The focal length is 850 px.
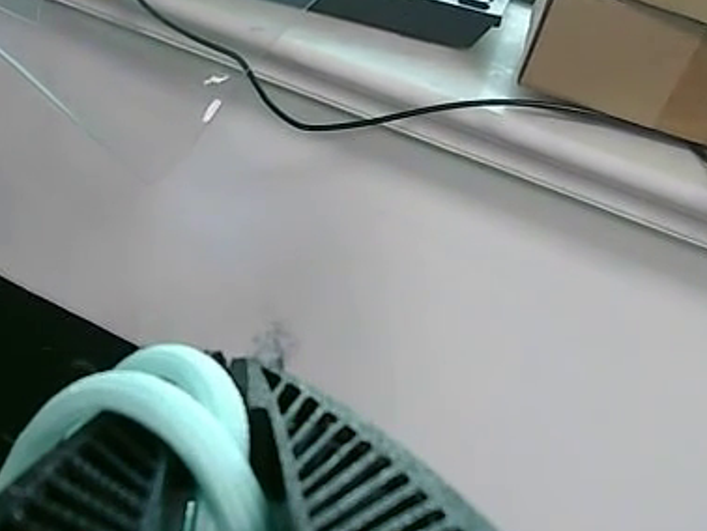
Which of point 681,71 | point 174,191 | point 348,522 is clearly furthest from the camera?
point 174,191

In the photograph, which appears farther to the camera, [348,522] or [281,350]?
[281,350]

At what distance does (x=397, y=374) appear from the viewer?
0.499 m

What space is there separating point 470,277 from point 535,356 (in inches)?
2.15

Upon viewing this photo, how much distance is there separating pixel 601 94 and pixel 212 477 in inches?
12.06

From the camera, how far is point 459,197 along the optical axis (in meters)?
0.427

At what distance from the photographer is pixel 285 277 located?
494 mm

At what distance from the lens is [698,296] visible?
1.343ft

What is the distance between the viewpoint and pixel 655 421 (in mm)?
451

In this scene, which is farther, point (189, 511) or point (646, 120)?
point (646, 120)

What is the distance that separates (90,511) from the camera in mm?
95

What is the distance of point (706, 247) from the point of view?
381 mm

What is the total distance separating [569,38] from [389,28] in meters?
0.098

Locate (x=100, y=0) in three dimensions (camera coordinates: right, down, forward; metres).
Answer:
(-0.134, -0.140, 0.436)

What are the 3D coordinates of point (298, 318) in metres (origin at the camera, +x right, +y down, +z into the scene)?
(-0.033, 0.032, 0.505)

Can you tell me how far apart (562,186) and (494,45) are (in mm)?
91

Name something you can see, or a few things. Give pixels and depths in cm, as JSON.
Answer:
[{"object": "strap", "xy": [159, 423], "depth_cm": 11.1}]

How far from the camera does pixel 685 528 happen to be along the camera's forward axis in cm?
47.5
